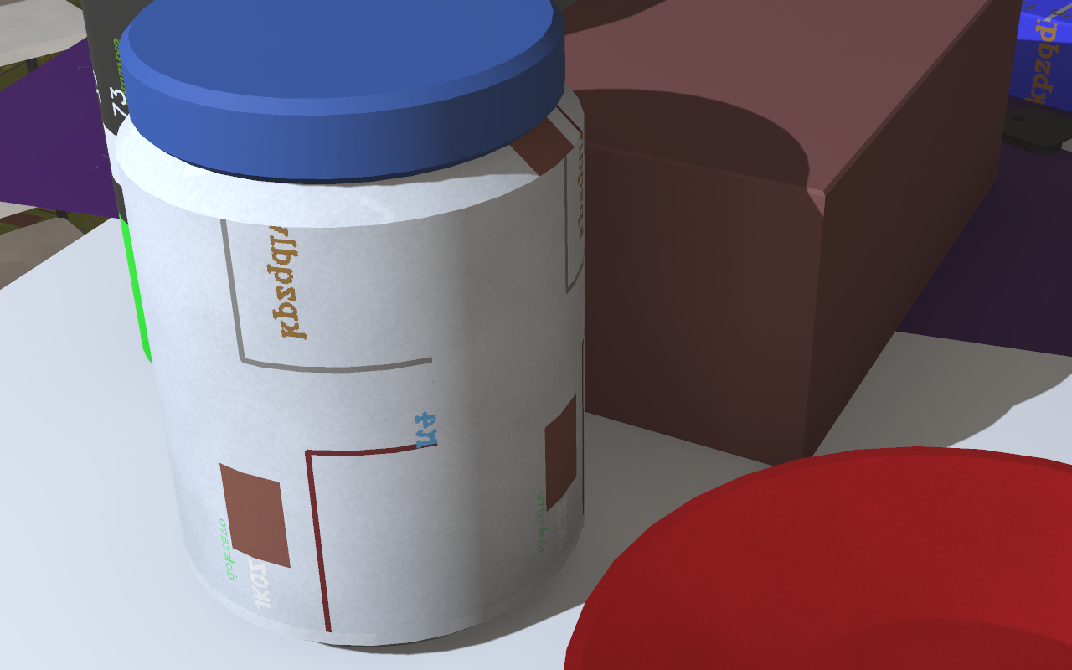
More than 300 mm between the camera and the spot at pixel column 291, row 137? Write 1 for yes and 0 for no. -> 0
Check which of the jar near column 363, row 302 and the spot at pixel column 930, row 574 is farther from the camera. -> The spot at pixel column 930, row 574.
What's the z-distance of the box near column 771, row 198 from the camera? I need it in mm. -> Around 319 mm.
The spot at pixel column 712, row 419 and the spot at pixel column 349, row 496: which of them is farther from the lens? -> The spot at pixel column 712, row 419.
